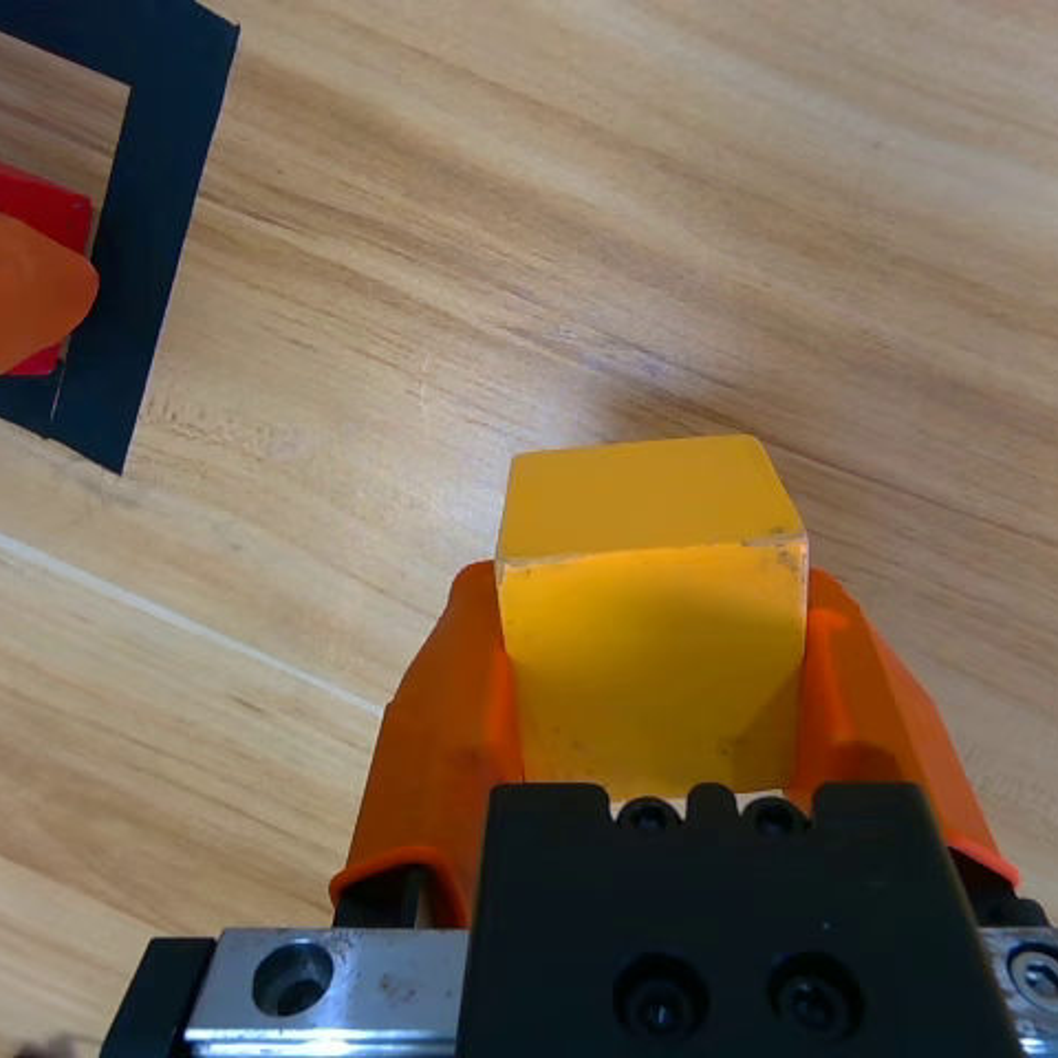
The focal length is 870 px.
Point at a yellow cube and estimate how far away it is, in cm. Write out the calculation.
Location: (653, 556)
Edges: (504, 630), (805, 608)
Span in pixels = √((805 − 504)² + (630 − 608)²) = 302 px
Physical span ≈ 4.1 cm
Depth = focal length × physical span / span in pixels = 870 × 4.1 / 302 = 11.8 cm
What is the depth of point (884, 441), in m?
0.180
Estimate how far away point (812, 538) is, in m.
0.186
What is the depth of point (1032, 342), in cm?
17.1
